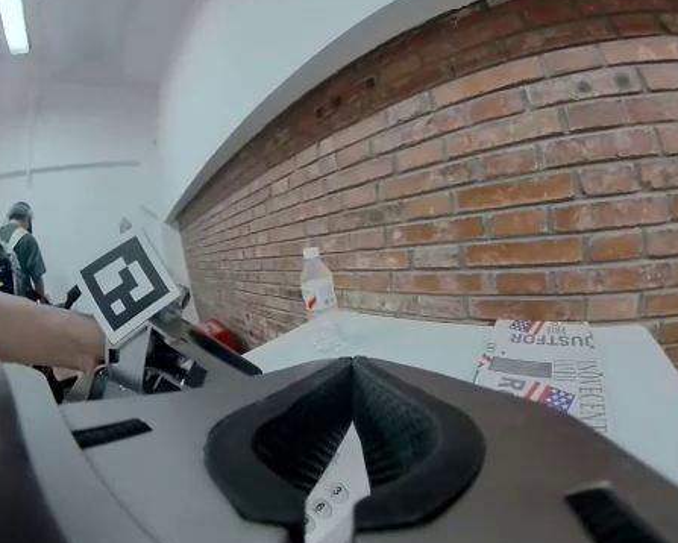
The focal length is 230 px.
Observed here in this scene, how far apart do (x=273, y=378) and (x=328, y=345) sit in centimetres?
41.6

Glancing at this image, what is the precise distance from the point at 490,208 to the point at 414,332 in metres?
0.318

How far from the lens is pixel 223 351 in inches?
9.59

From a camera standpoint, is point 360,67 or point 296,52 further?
point 360,67

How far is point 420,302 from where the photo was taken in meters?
0.549

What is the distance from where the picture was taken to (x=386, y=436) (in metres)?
0.083

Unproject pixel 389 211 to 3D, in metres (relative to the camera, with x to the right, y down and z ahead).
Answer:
(0.124, -0.148, 0.546)

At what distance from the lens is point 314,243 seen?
76.0cm

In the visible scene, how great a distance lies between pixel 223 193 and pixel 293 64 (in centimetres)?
94.4

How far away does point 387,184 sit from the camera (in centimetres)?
52.8

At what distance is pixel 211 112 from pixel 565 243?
1.311 metres

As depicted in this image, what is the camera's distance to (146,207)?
2.076m

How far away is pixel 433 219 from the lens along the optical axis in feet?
1.573

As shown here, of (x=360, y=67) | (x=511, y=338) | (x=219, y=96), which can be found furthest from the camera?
(x=219, y=96)

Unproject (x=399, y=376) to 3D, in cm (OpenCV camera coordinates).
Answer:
(2.5, 4.5, 9.2)

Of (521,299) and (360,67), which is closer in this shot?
(521,299)

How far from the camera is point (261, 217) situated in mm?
962

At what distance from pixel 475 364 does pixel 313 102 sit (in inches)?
32.14

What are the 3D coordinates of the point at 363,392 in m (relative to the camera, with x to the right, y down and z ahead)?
(0.011, 0.056, 0.100)

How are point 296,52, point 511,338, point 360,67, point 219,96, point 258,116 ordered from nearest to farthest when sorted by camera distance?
point 511,338, point 296,52, point 360,67, point 258,116, point 219,96

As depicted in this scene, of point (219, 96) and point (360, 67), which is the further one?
point (219, 96)

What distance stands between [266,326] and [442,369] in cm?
99.2

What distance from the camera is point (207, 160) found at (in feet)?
3.069
